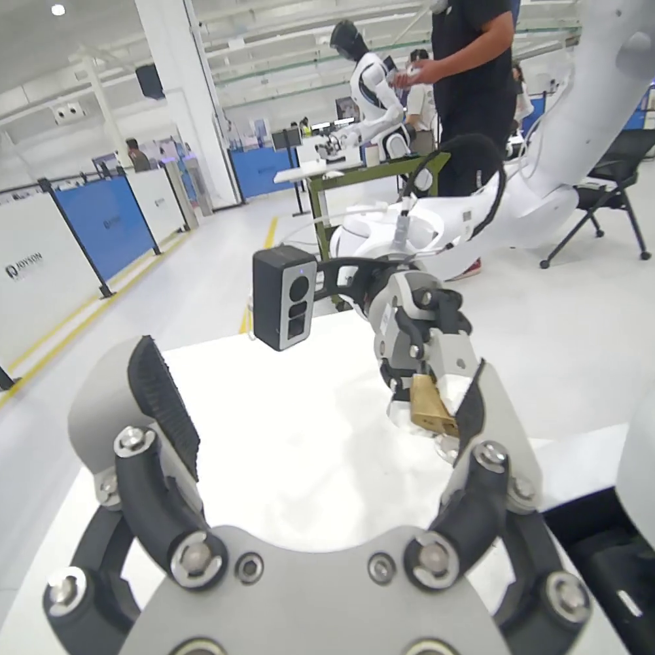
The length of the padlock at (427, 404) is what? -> Approximately 1.4 in.
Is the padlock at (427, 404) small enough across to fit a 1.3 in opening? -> Yes.
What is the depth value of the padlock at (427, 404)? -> Approximately 6.4 in.
